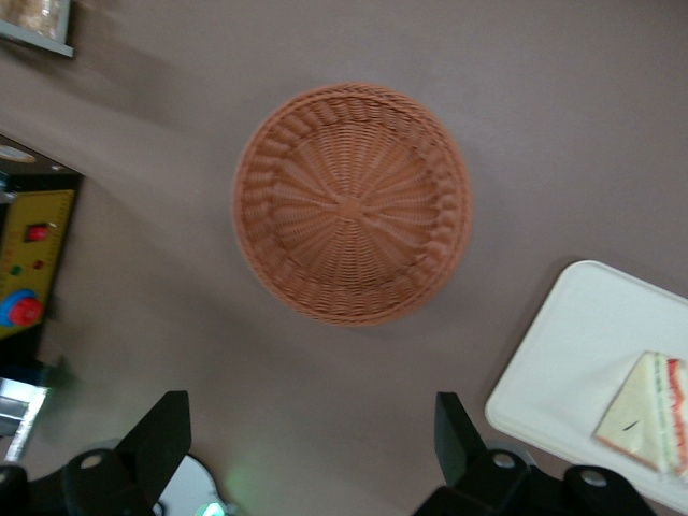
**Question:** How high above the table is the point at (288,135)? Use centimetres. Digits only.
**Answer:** 2.8

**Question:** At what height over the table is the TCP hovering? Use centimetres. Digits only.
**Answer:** 41.1

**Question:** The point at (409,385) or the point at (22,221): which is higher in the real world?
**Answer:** point at (22,221)

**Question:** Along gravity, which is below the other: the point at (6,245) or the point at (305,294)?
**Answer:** point at (305,294)

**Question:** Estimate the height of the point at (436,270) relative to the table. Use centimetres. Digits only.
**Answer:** 5.1

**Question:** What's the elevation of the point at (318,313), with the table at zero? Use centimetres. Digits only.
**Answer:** 4.8

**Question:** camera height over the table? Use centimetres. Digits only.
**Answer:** 55.6

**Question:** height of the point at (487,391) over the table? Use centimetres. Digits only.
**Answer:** 0.0

